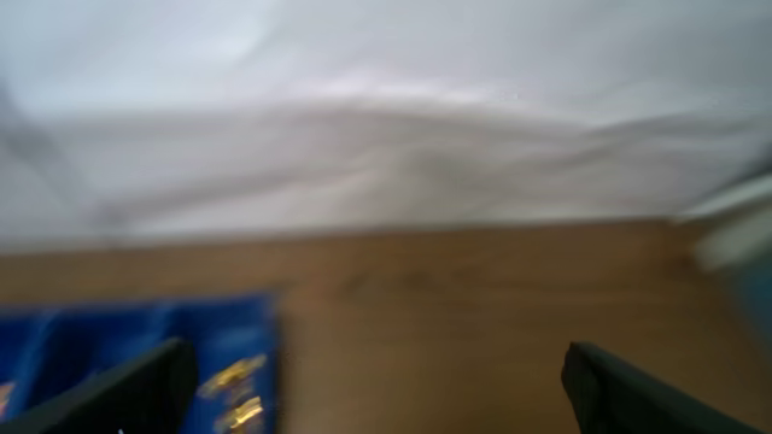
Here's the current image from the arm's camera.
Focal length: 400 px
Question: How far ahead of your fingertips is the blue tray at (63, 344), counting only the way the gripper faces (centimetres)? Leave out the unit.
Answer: 17.4

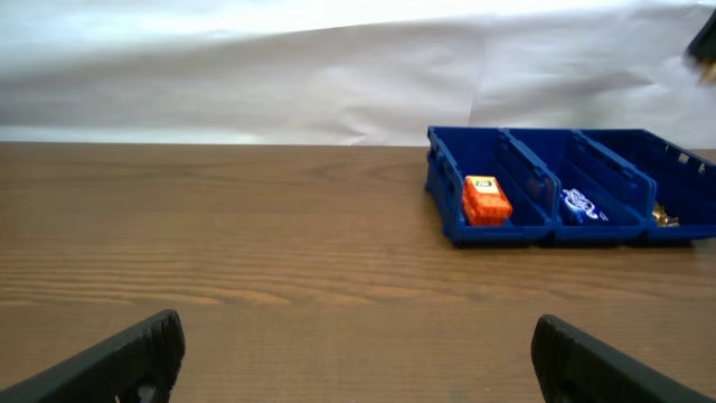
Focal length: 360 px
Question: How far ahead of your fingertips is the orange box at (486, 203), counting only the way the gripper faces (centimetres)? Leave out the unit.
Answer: 28.4

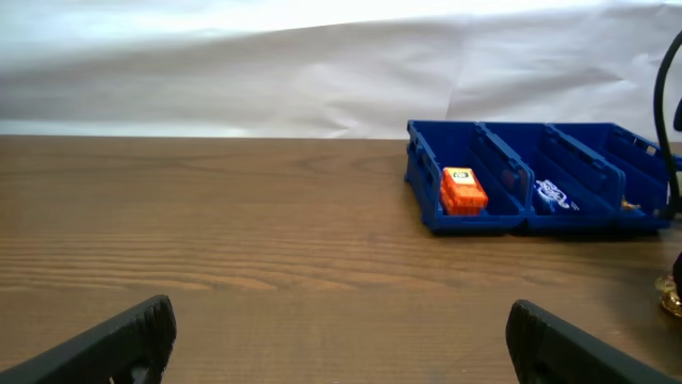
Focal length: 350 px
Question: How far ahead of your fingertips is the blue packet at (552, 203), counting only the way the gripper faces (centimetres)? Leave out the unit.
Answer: 28.8

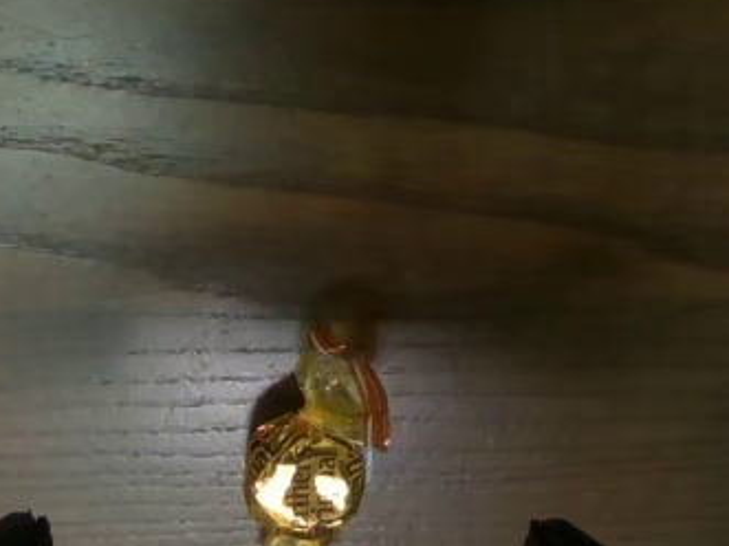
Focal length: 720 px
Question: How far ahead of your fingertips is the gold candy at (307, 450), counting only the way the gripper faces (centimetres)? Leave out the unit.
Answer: 2.7

